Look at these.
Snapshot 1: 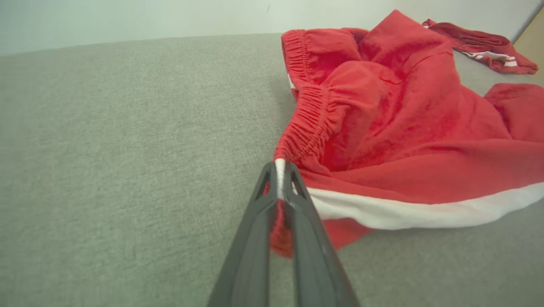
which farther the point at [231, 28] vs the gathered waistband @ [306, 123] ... point at [231, 28]
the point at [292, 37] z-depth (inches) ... 7.1
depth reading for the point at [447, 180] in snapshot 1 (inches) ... 5.8
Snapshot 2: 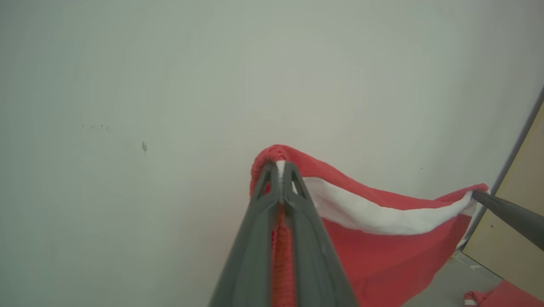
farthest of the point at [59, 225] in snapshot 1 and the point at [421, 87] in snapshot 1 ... point at [421, 87] in snapshot 1
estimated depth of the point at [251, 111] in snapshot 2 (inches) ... 9.5
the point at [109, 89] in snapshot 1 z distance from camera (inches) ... 7.5
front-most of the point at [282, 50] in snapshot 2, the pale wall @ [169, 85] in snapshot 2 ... pale wall @ [169, 85] in snapshot 2
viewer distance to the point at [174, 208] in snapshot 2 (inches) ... 9.1
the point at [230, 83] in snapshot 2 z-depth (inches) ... 8.6
